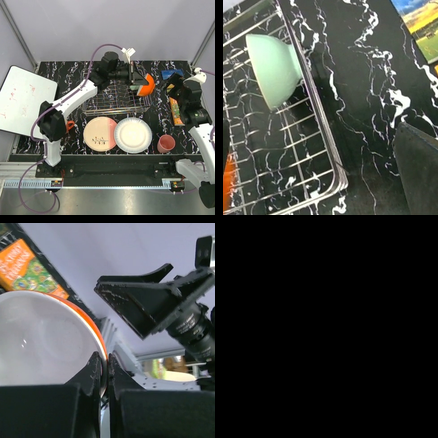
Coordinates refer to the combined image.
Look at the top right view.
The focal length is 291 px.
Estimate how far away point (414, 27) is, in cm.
43.7
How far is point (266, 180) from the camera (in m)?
0.474
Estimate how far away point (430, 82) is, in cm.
40.9
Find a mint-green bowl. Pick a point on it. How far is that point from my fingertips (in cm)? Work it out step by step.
Where the fingertips would meet: pixel (308, 129), depth ≈ 14.9 cm
Mint-green bowl: pixel (274, 67), depth ≈ 39.5 cm
Forward = object depth - fingertip depth = 39.5 - 14.9 = 24.6 cm
Right of the fingertips ≈ -5.0 cm
Down from the fingertips ≈ -5.2 cm
Straight-line distance = sqrt(forward^2 + right^2 + down^2) = sqrt(24.6^2 + (-5.0)^2 + (-5.2)^2) = 25.6 cm
